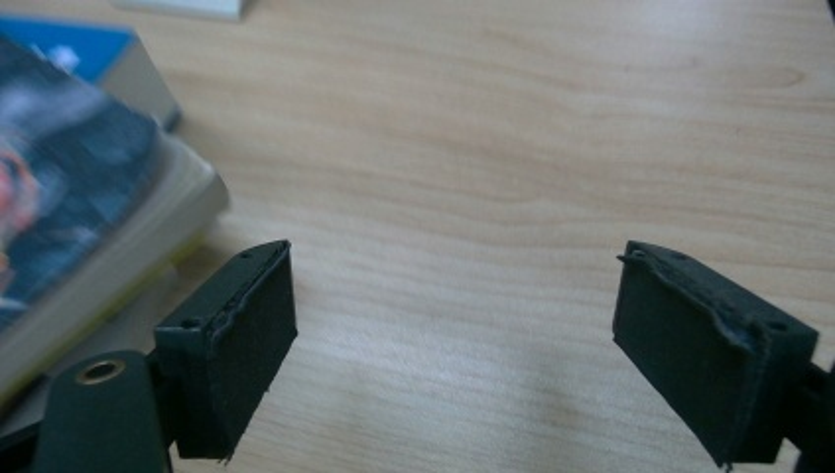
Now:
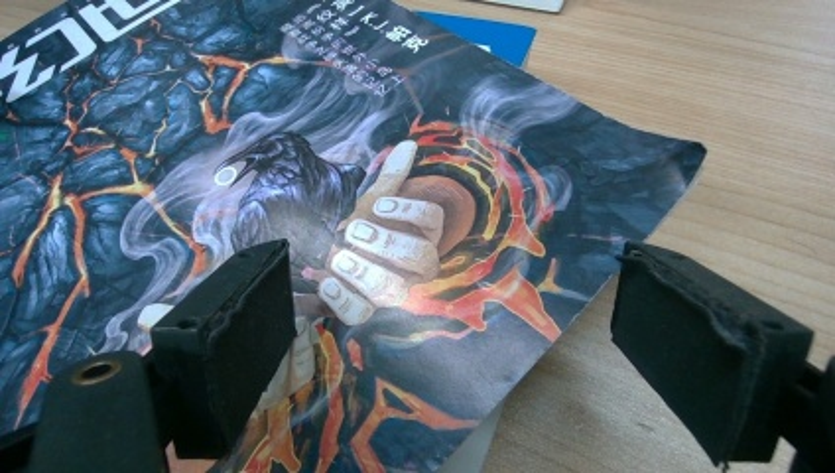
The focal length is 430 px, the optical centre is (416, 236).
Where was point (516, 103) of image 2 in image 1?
[43, 109]
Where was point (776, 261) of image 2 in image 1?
[389, 234]
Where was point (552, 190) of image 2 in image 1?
[41, 196]
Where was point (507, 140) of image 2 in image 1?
[15, 149]
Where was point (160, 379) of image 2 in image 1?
on the gripper
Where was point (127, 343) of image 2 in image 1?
out of view
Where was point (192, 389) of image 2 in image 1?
on the gripper
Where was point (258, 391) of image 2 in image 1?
on the gripper
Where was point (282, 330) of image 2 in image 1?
on the gripper
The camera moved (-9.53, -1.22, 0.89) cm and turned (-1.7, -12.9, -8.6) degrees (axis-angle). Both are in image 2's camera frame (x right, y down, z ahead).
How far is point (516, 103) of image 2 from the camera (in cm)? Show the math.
Match in image 1: (43, 109)
Lens distortion: small
Corrected for the turn = (43, 109) rotated by (1.7, 12.9, 8.6) degrees = (204, 73)
Disparity in x = 204 - 516 = -312 px
Pixels from centre = 204 - 416 = -212 px
Depth = (focal length * move right - pixels from centre * move ahead) / disparity = (430 * (-9.53) - (-212) * 0.89) / (-312) = (-4097.9 - (-188.68)) / (-312) = -3909.22 / (-312) = 12.5 cm
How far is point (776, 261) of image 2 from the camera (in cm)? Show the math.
Match in image 1: (389, 234)
Lens distortion: small
Corrected for the turn = (389, 234) rotated by (1.7, 12.9, 8.6) degrees = (488, 224)
Disparity in x = 488 - 776 = -288 px
Pixels from centre = 488 - 416 = 72 px
Depth = (focal length * move right - pixels from centre * move ahead) / disparity = (430 * (-9.53) - 72 * 0.89) / (-288) = (-4097.9 - 64.08) / (-288) = -4161.98 / (-288) = 14.5 cm
